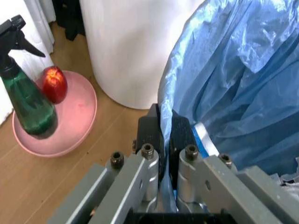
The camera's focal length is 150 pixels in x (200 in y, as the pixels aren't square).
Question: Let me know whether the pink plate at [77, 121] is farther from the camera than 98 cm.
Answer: no

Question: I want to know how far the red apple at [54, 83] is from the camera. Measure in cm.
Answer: 40.0

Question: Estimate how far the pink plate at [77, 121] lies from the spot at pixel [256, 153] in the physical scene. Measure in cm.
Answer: 42.8

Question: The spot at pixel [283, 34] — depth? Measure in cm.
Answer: 17.3

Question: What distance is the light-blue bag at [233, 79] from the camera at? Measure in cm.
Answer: 21.0

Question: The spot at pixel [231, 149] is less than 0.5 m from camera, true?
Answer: yes

